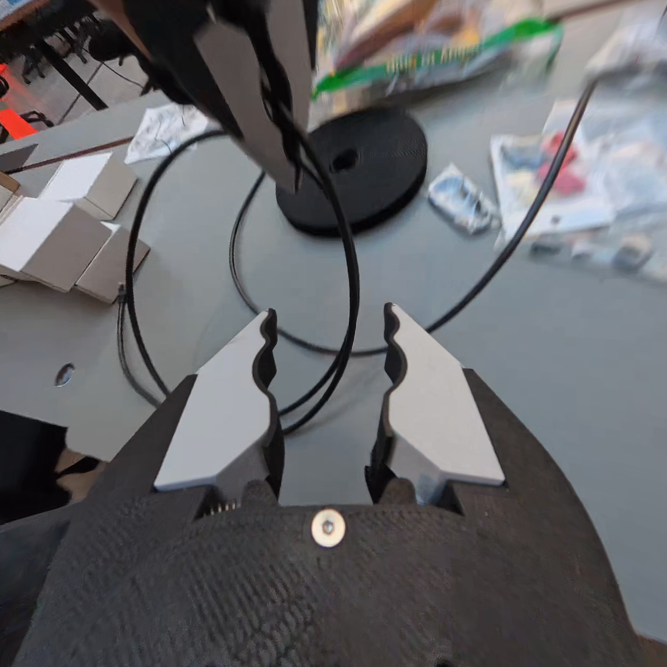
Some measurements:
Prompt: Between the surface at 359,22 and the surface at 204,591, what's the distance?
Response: Roughly 490mm in a straight line.

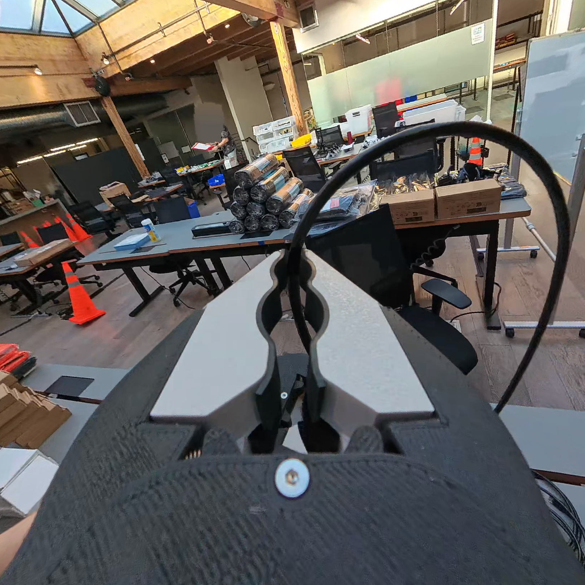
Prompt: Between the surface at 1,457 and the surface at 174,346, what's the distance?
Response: Roughly 1313mm in a straight line.

